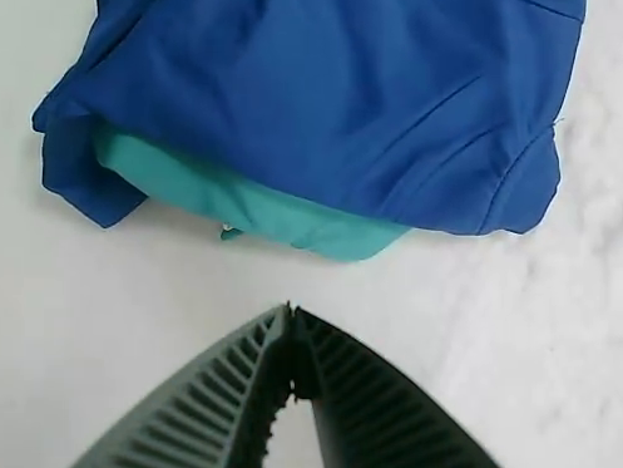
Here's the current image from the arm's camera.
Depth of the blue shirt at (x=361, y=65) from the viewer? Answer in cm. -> 24.7 cm
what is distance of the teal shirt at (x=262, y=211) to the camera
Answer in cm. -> 26.3 cm
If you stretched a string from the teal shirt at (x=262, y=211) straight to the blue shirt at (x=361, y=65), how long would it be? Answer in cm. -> 7.9 cm
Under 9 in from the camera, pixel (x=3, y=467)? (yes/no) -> no
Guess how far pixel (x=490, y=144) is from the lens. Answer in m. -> 0.246 m
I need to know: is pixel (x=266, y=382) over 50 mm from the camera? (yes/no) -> yes
